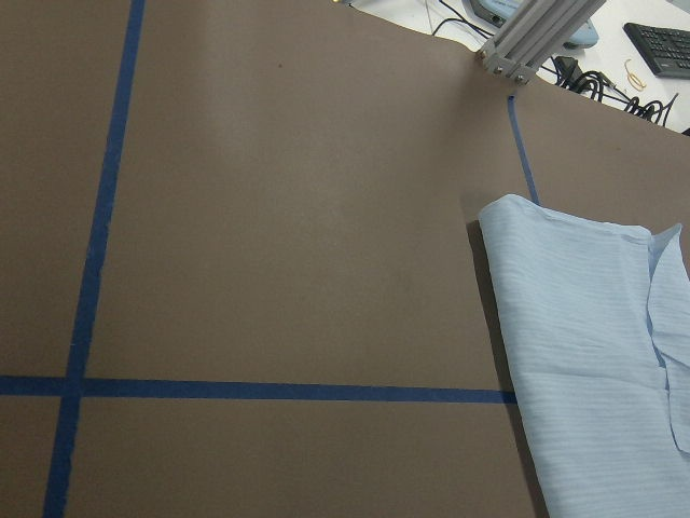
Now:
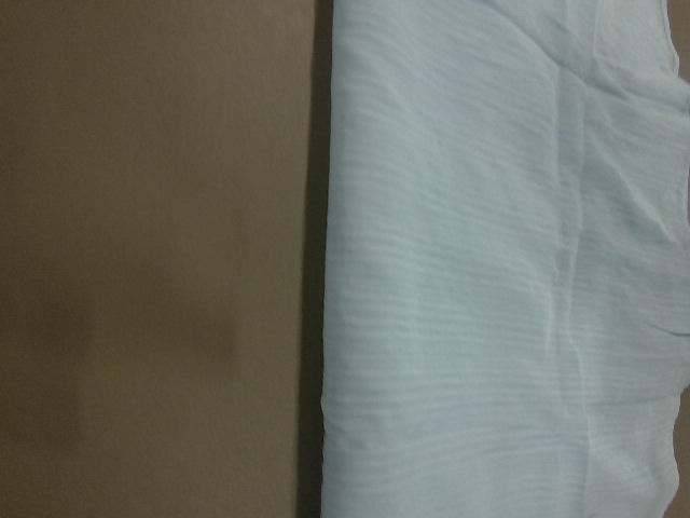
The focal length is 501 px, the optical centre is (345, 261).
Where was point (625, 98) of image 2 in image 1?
out of view
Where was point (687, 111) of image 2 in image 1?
out of view
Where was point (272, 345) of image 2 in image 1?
out of view
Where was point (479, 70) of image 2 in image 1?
[615, 426]
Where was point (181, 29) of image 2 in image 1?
[465, 490]
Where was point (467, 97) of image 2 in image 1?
[616, 450]
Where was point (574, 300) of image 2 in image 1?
out of view
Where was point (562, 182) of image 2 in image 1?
out of view
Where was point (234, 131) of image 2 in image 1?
out of view
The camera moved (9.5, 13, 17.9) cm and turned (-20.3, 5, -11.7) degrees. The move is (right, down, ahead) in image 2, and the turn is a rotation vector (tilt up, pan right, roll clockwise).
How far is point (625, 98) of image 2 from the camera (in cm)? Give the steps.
Same point in image 1: out of view, so can't triangulate
Depth ≈ 38.4 cm
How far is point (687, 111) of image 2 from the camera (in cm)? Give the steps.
Same point in image 1: out of view, so can't triangulate
Depth ≈ 43.9 cm
